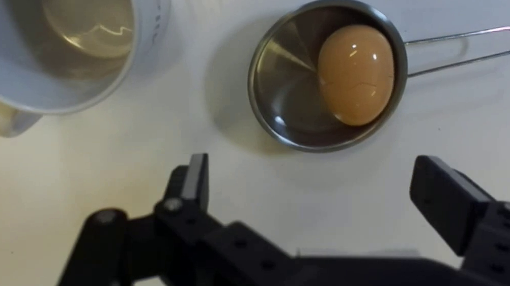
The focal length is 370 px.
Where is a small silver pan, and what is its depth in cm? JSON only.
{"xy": [295, 118], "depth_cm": 25.4}
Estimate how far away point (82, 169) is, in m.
0.277
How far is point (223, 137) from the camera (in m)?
0.270
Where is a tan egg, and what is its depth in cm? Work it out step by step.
Location: (357, 57)
Edges: (356, 25), (356, 125)
Span in pixels = 125 - 25 = 100 px
Physical span: about 6.1 cm
Distance = focal length * physical span / span in pixels = 370 * 6.1 / 100 = 22.6 cm
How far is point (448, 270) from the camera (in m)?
0.092
